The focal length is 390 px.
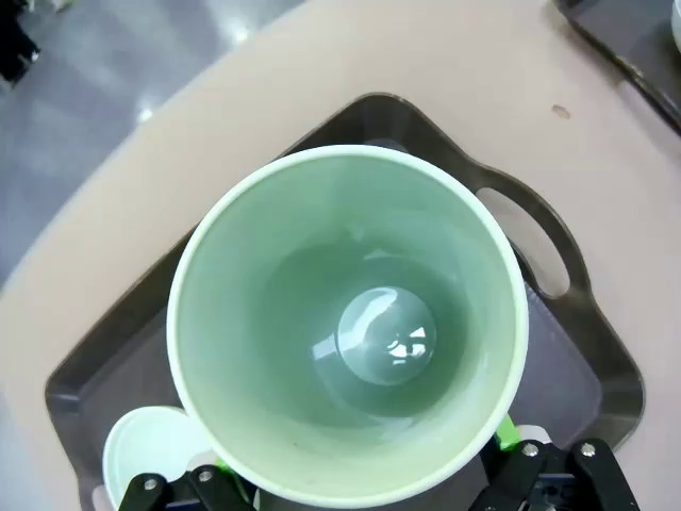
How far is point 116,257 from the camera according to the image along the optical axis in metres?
0.267

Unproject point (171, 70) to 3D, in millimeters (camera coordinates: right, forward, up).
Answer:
(-656, 1329, 777)

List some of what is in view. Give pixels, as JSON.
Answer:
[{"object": "tall pale green cup", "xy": [351, 309]}]

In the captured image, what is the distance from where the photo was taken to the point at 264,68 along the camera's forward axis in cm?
29.0

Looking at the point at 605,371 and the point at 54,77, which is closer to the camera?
the point at 605,371

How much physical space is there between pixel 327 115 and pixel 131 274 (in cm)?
18.9

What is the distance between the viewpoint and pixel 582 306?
21.8cm

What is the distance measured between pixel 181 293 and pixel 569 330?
0.799ft

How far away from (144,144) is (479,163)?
0.263 m

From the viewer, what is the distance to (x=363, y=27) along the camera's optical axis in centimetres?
29.2

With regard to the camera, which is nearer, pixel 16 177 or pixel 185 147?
pixel 185 147

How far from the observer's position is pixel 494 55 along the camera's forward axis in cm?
28.0

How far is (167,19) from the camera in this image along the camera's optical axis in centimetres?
139.4

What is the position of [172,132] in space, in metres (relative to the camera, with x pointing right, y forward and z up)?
(-0.132, 0.285, 0.107)

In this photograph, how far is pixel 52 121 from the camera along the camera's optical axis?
4.417 ft

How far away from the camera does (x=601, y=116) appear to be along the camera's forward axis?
264 millimetres

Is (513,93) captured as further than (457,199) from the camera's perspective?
Yes

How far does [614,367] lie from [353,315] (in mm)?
191
